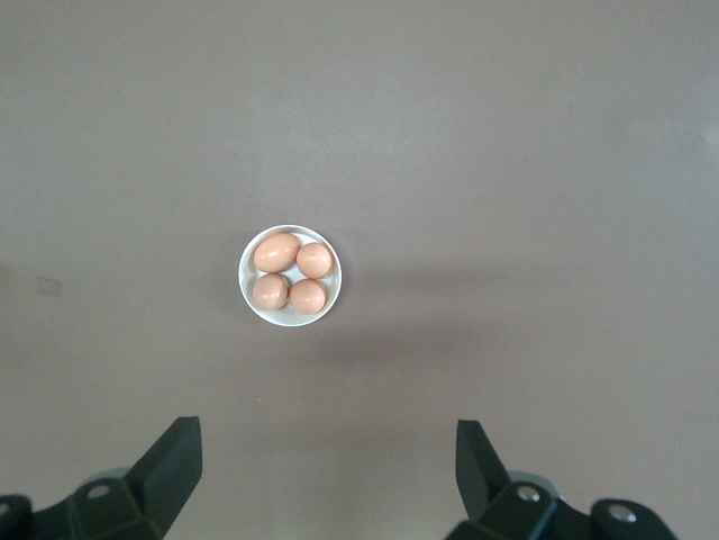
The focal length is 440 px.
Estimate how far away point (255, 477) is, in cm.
59.4
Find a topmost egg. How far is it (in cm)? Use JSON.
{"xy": [275, 253], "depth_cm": 50.5}
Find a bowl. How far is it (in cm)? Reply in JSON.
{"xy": [288, 315], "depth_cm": 51.8}
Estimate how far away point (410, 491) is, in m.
0.60
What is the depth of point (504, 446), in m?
0.59
